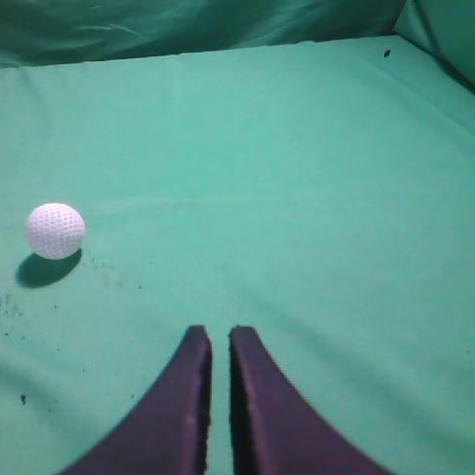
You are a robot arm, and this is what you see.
Estimate depth: the ball.
1. 17.6 centimeters 2. 9.8 centimeters 3. 31.9 centimeters
3
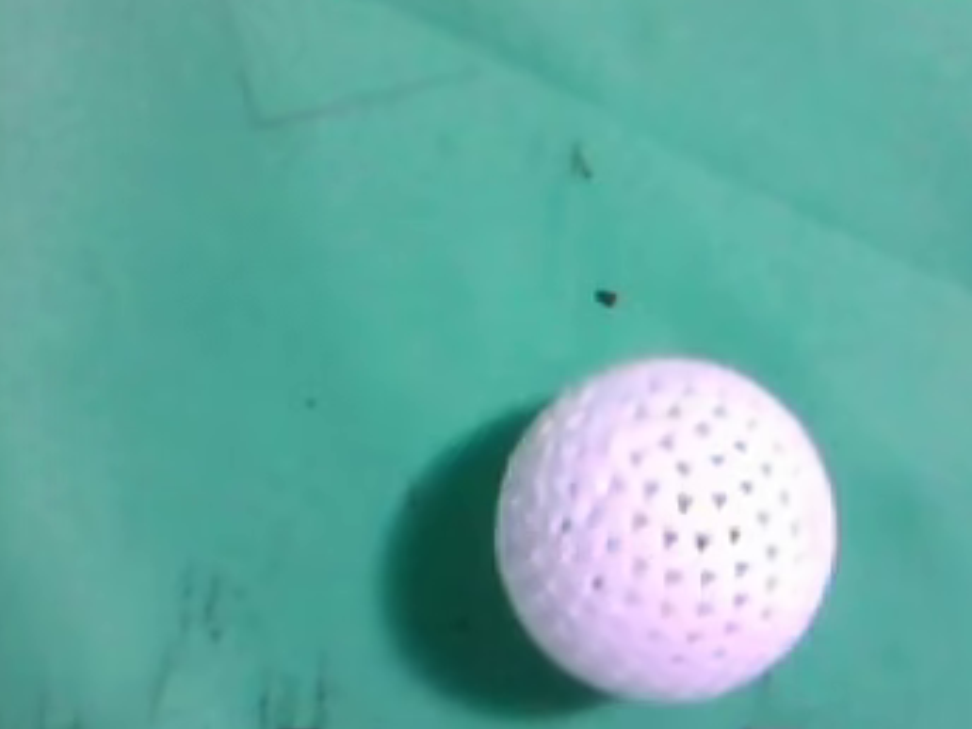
Estimate depth: the ball.
1. 28.9 centimeters 2. 14.9 centimeters
2
